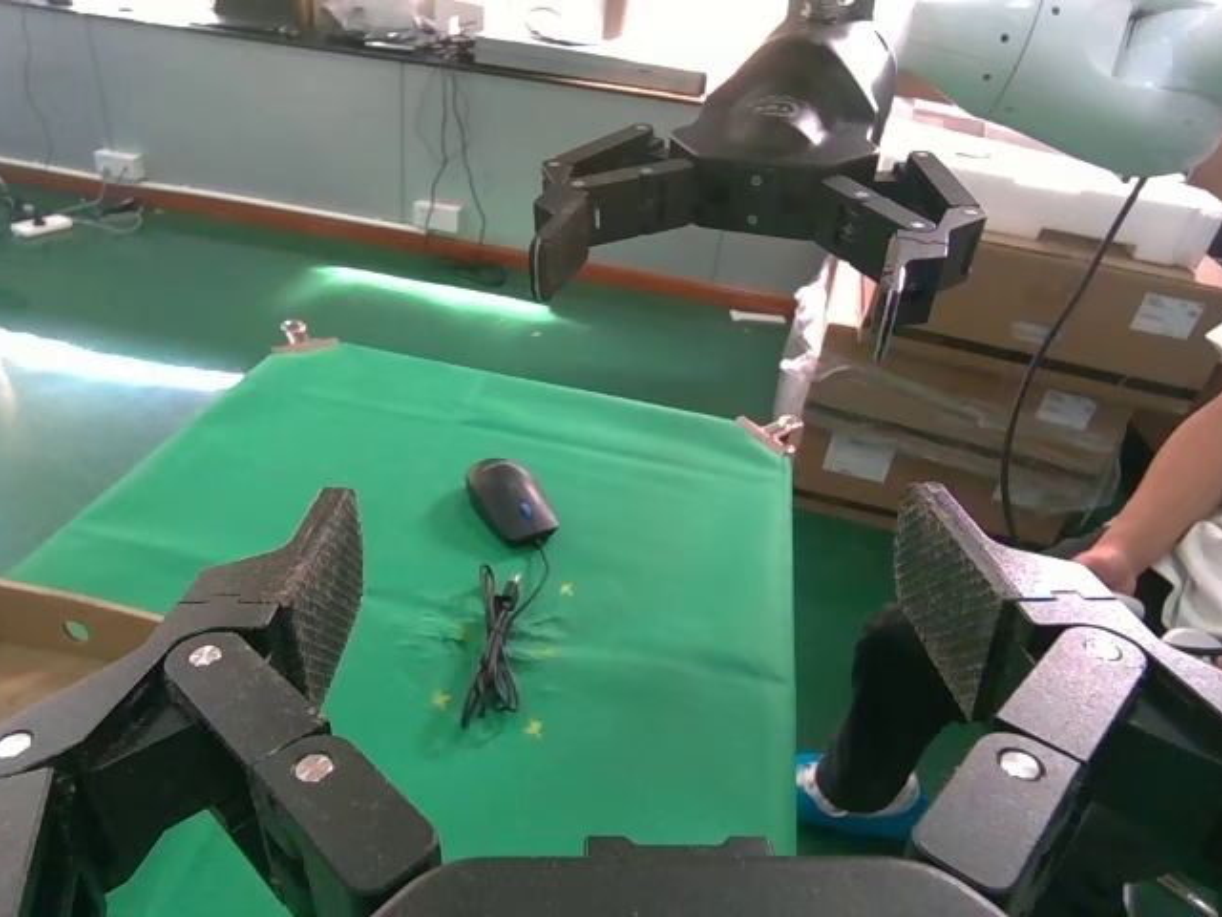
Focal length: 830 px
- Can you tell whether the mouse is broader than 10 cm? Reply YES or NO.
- NO
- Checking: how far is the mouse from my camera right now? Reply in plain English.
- Somewhere near 72.7 cm.
